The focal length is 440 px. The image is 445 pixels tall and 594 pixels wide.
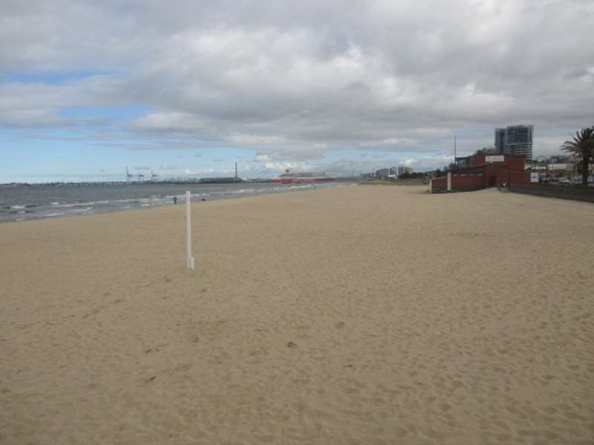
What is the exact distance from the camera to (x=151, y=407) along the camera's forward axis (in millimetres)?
3723

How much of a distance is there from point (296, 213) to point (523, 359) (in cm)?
1979

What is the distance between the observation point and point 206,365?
15.0ft

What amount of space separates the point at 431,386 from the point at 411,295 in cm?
304

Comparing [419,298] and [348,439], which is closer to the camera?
[348,439]

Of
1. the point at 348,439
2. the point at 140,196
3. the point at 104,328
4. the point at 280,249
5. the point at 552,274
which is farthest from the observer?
the point at 140,196

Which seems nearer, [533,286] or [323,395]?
[323,395]

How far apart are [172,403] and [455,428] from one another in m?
2.31

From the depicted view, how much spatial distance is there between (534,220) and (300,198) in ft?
94.9

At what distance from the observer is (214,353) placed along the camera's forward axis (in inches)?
191

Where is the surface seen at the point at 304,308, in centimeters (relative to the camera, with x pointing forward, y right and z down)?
(642, 11, 125)

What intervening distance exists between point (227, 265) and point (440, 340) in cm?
555

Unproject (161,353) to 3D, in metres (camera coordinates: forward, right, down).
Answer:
(4.87, -1.50, 1.45)

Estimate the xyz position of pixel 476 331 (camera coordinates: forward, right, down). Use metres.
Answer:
(5.29, 2.15, 1.31)

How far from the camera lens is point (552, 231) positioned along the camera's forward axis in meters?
13.4

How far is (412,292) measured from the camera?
7109 mm

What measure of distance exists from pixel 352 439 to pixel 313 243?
930 cm

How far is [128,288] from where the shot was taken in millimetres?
7719

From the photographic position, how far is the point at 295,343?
510cm

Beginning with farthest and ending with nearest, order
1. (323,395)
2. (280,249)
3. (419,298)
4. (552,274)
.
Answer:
(280,249)
(552,274)
(419,298)
(323,395)

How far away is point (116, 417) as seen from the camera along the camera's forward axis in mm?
3578

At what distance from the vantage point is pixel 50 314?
6.31 meters
